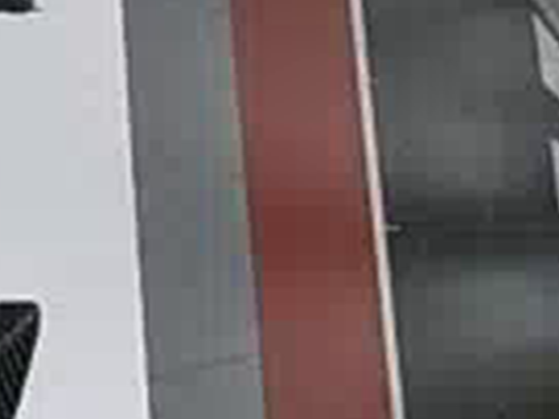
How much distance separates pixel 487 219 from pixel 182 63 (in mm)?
2711

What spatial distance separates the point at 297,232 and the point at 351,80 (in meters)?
0.735

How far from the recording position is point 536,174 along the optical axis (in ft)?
18.457

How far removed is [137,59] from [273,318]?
0.764 meters

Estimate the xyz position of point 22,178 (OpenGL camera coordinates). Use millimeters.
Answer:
(-103, 13, -372)

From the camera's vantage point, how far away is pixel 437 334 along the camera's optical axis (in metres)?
3.454

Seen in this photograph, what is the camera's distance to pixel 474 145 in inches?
171.80

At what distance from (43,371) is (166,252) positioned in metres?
1.508

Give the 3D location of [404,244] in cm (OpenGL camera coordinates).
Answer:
(46.6, -12.5, -326.4)

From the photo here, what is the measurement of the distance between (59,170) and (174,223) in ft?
5.020

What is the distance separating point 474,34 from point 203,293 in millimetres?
3150

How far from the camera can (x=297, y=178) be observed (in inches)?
97.96

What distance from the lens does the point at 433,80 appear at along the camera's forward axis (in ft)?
12.672

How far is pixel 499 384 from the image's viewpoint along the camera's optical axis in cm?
418.9

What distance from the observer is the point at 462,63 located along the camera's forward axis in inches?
171.10

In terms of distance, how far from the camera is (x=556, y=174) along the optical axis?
636.1cm

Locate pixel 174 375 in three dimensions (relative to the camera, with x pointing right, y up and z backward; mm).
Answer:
(-204, -331, -1842)

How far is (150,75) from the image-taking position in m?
1.897
